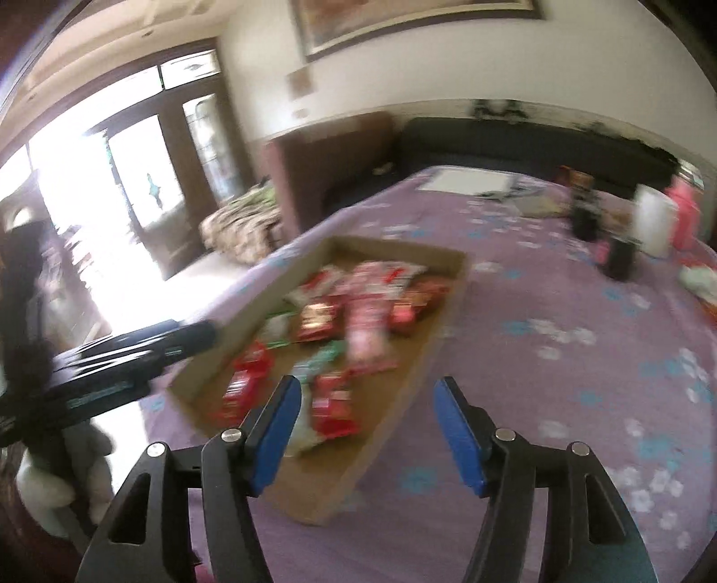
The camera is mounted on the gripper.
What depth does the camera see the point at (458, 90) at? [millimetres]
1239 millimetres
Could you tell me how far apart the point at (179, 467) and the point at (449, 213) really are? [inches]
19.7 inches
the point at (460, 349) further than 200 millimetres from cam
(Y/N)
Y
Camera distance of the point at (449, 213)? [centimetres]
45.8 centimetres
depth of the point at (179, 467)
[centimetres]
5.6 centimetres
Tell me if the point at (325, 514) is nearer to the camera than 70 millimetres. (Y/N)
N
